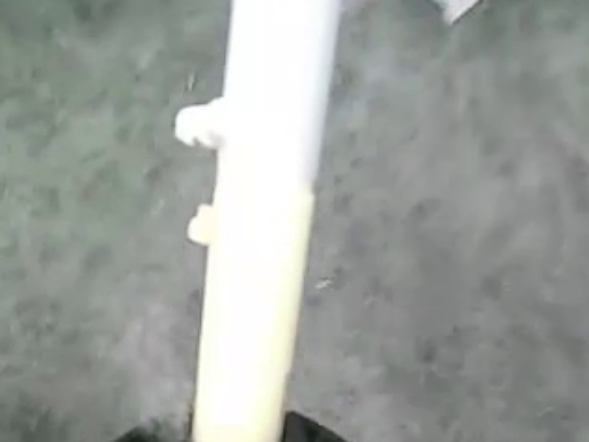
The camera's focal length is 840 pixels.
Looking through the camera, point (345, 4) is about 8 in away.
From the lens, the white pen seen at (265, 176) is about 4 in away.
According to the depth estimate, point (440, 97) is 9 in from the camera.
